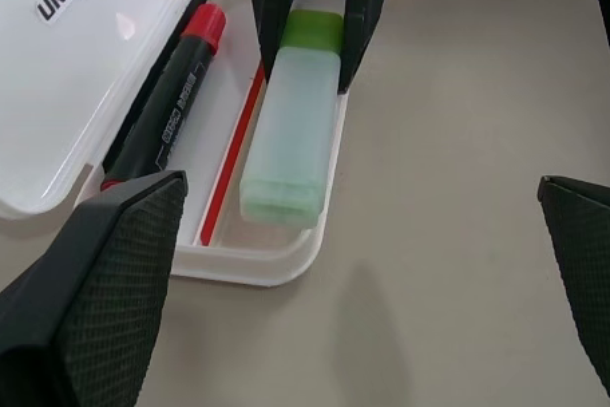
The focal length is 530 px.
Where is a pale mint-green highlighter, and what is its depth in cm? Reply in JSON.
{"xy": [285, 174], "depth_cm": 17.9}
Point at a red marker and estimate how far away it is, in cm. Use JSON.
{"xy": [149, 143], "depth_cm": 21.3}
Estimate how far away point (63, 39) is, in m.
0.224
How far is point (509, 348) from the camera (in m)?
0.169
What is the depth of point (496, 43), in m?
0.263
